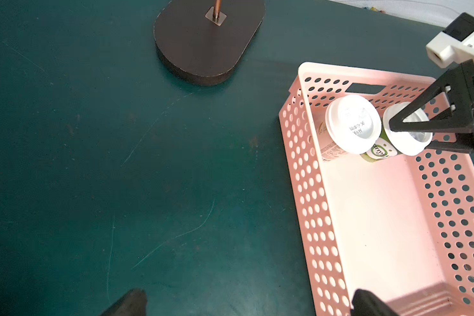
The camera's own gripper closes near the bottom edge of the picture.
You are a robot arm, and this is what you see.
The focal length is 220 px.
The lid at <352, 117>: left or right of the hand?
=> Right.
quick check: the yogurt cup at <395, 142> left or right of the tool tip
=> Right.
The yogurt cup at <395, 142> relative to the end effector axis, up/down, as seen from the wrist camera?
=> Up: 0.1 in.
As viewed from the wrist camera, by how much is the lid at <352, 117> above or below the gripper's line?
=> Up: 1.3 in.
How far in the gripper's pointing direction does the yogurt cup at <395, 142> lie beyond the fingertips?
=> 8.4 in.
